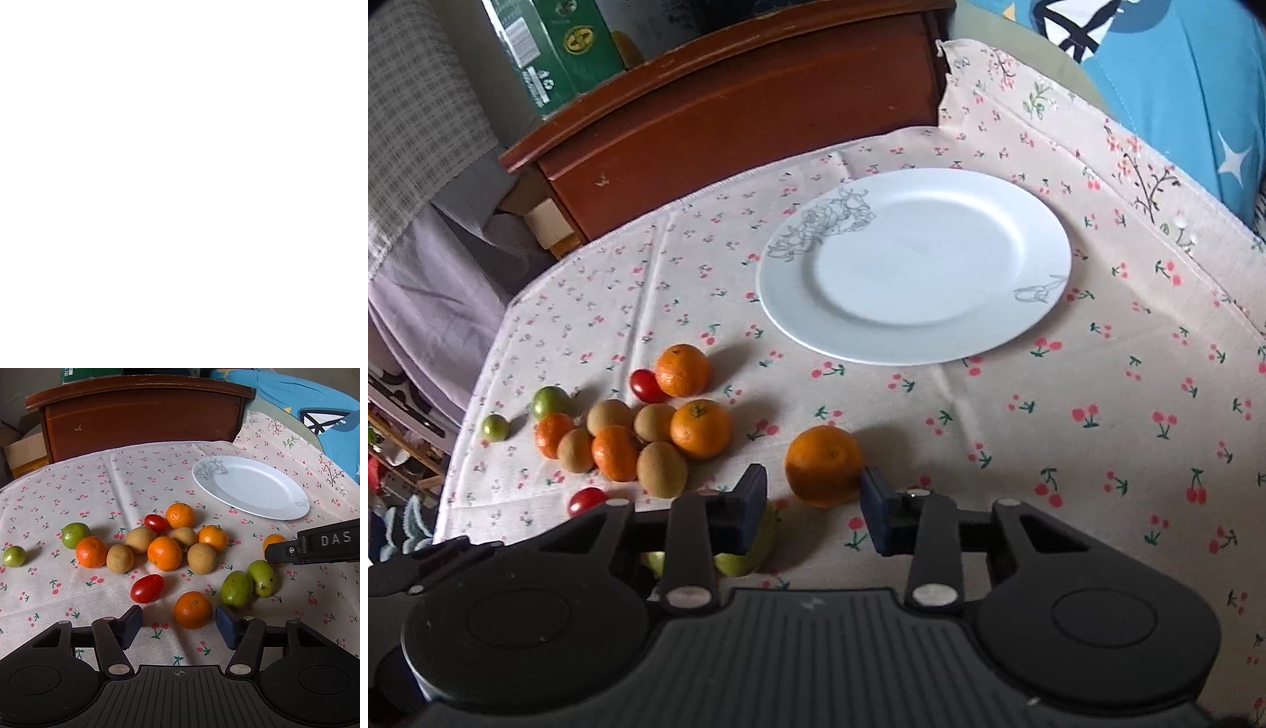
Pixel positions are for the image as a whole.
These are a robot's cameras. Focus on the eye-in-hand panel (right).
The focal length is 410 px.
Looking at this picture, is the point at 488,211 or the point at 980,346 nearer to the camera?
the point at 980,346

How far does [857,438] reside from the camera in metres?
0.197

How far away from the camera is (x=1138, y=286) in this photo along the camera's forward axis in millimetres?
193

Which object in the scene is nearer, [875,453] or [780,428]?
[875,453]

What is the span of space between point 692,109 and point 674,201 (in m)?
0.112

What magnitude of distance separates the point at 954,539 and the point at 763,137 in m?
0.423

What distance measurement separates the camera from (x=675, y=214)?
0.412 meters

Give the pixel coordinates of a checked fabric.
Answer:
(419, 123)

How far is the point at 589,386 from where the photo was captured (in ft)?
0.944

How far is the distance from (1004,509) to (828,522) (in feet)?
0.347

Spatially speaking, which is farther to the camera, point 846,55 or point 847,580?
point 846,55

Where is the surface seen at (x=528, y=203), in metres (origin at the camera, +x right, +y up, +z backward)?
(-0.475, 0.292, -0.541)

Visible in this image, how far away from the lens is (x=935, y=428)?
0.187 meters

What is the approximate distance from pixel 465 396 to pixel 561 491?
547mm

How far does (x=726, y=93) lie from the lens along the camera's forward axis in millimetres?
334

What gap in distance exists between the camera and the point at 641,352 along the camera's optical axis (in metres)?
0.288

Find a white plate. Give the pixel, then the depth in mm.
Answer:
(915, 263), 257 mm

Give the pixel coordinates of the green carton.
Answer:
(552, 51)

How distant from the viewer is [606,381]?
28.3 cm

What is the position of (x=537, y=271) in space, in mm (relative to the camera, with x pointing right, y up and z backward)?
(-458, 176, -577)
